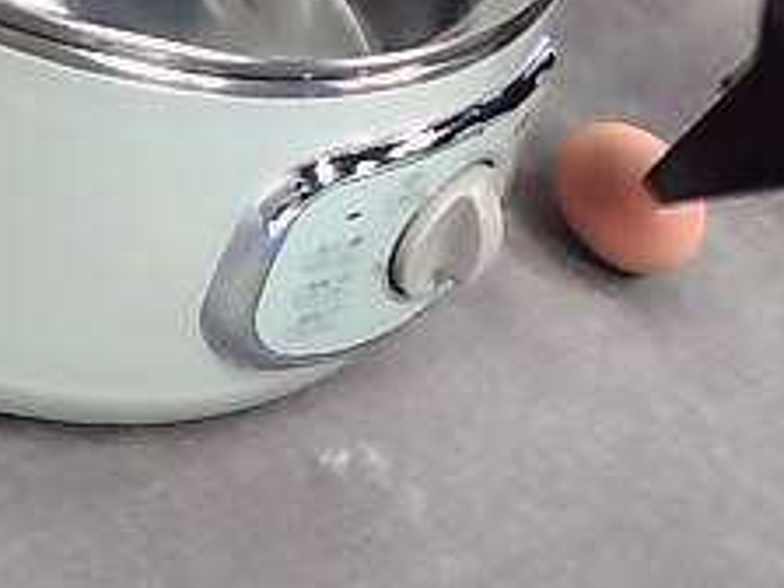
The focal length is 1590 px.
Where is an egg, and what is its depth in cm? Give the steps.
Pixel: (624, 201)
Opposite edges: (581, 131), (670, 269)
Size in the image = √((670 - 581)² + (269 - 131)²) = 164 px
Real size ≈ 5.6 cm
Distance from the camera = focal length · real size / size in the image = 1590 · 5.6 / 164 = 54.3 cm
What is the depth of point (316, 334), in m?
0.399
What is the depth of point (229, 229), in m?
0.360
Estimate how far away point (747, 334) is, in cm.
55.1
